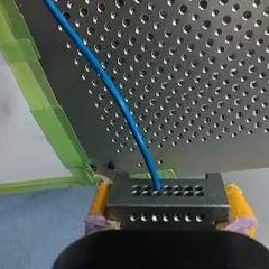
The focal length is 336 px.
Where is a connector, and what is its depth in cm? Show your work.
Pixel: (168, 199)
Edges: (107, 200), (229, 202)
Apparent size = sqrt((229 - 107)**2 + (202 - 200)**2) = 122 px
Real size ~ 4.5 cm
Distance = focal length * real size / apparent size = 336 * 4.5 / 122 = 12.4 cm
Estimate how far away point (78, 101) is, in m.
0.423
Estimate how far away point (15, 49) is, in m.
0.382
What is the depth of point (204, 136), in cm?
44.3
